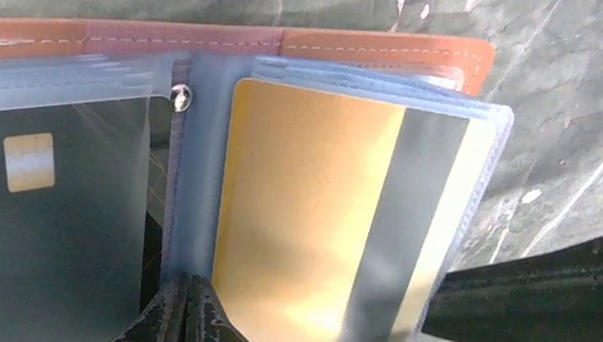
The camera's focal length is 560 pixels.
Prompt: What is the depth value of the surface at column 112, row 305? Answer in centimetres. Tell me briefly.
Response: Approximately 11.8 cm.

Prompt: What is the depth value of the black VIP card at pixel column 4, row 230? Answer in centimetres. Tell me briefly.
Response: Approximately 9.6 cm.

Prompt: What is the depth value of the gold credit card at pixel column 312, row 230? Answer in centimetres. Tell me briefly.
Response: Approximately 13.3 cm.

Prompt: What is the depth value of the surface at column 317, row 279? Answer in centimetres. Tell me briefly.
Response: Approximately 13.9 cm.

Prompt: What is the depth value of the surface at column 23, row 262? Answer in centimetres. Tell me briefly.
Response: Approximately 10.1 cm.

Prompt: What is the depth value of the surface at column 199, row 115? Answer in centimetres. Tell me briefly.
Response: Approximately 12.0 cm.

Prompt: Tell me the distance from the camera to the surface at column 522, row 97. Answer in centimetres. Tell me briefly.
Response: 18.2 cm or so.

